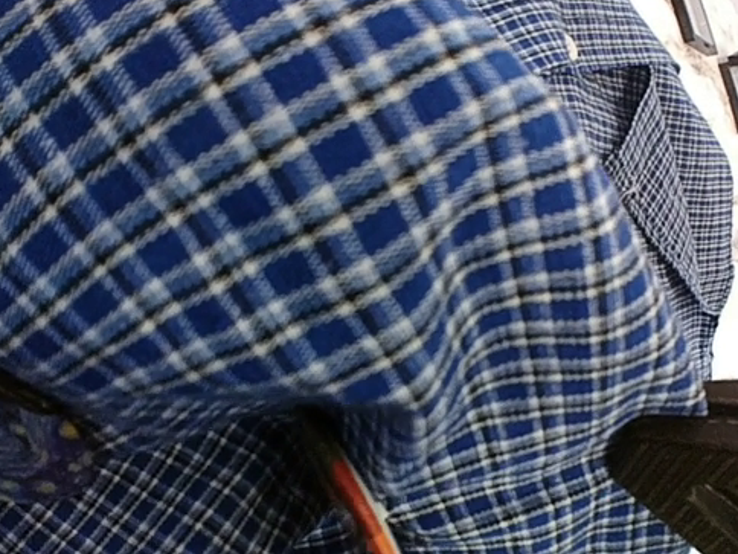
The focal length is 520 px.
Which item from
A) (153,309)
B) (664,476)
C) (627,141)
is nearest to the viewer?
(153,309)

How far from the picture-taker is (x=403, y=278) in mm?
49

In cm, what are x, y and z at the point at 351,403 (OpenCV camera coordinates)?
(-0.2, 1.5, 6.0)

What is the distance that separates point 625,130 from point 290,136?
0.745ft

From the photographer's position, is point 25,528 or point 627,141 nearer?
point 25,528

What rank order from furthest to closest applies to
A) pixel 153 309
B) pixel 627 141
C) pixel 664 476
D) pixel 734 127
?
pixel 734 127, pixel 627 141, pixel 664 476, pixel 153 309

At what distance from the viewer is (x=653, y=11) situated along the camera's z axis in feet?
0.931

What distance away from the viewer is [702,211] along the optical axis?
261mm

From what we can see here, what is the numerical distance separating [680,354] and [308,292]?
0.054m

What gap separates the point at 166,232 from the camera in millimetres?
44

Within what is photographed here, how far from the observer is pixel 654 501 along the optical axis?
7.4 cm

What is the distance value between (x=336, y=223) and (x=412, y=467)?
4.2 cm

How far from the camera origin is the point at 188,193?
0.043 meters

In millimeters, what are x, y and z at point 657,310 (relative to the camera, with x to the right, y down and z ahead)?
(38, 4, 60)

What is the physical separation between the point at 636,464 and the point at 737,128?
469 millimetres

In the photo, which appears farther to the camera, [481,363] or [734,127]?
[734,127]

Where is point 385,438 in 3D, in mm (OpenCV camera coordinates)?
(2, 21, 66)

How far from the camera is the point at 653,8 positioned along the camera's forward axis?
28.6cm

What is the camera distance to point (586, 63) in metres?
0.194

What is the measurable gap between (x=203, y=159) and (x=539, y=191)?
0.106ft

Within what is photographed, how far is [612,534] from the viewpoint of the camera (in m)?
0.084

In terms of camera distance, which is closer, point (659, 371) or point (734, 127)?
point (659, 371)

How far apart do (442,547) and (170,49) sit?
85mm
